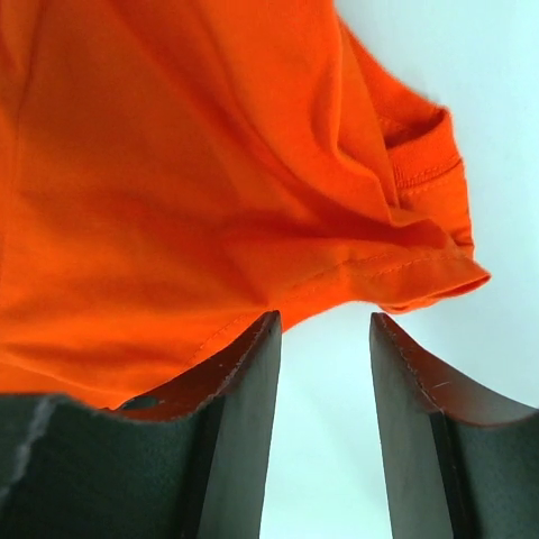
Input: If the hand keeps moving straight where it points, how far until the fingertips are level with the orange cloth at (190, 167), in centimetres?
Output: approx. 5.5 cm
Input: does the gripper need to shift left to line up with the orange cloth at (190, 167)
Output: yes
